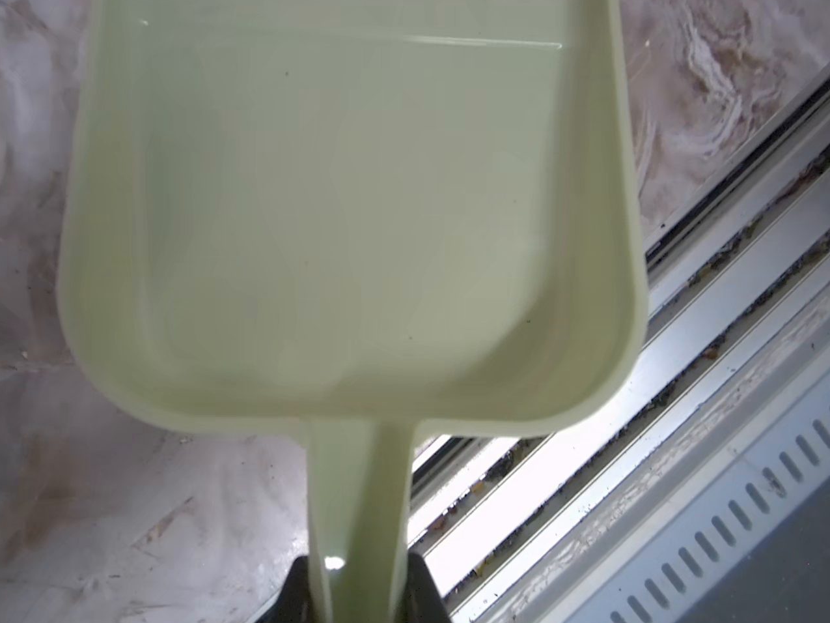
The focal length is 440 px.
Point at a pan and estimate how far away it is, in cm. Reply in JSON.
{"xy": [345, 193], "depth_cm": 11.3}
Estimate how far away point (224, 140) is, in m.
0.113
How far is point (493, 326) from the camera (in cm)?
11.1
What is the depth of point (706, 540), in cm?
21.6
